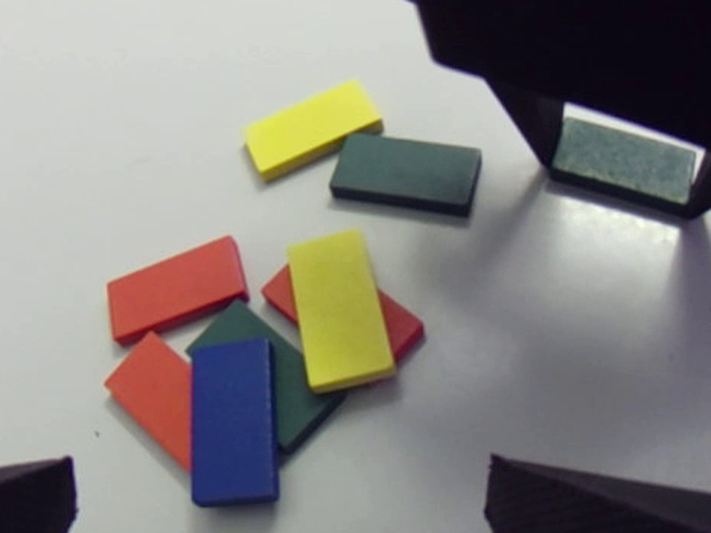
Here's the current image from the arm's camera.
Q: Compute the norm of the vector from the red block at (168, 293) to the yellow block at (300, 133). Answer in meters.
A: 0.065
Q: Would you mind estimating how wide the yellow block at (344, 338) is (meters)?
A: 0.021
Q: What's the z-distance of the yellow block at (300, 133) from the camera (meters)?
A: 0.214
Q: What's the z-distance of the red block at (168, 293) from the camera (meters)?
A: 0.200
